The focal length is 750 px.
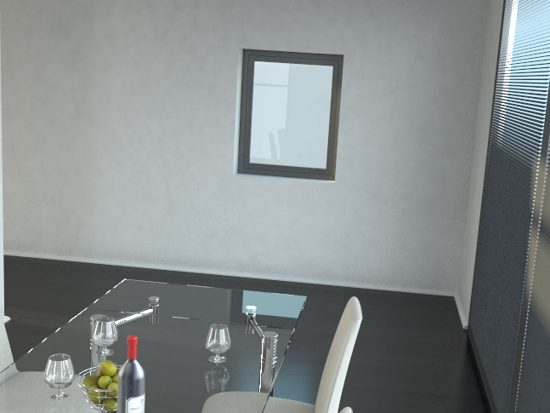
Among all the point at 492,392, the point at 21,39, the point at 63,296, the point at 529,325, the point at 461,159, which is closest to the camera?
the point at 529,325

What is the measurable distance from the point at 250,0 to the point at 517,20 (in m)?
2.50

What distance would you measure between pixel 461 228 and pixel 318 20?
214cm

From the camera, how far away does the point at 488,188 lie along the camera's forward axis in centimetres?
515

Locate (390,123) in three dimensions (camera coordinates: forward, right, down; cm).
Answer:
(638, 98, -70)

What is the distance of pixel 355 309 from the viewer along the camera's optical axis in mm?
2857

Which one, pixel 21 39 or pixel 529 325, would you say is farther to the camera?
pixel 21 39

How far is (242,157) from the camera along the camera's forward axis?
22.4ft

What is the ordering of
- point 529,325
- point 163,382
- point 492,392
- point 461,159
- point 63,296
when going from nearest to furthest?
point 163,382 → point 529,325 → point 492,392 → point 63,296 → point 461,159

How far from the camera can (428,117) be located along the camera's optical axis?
6325 millimetres

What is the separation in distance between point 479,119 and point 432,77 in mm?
545

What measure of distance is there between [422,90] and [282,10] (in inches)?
53.1

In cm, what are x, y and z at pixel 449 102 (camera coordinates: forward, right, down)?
(628, 146, -87)

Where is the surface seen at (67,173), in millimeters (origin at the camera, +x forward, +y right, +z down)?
(6893, -1870, -298)

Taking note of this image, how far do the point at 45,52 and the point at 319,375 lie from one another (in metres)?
3.92

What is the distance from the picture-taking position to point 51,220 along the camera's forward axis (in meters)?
6.99

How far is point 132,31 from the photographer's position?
21.6 ft

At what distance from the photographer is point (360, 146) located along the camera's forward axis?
645 cm

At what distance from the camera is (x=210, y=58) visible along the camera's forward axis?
652 cm

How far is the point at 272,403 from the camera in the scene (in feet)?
10.2

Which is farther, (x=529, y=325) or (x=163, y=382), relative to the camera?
(x=529, y=325)

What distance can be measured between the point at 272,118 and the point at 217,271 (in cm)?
145

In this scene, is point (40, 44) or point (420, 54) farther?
point (40, 44)
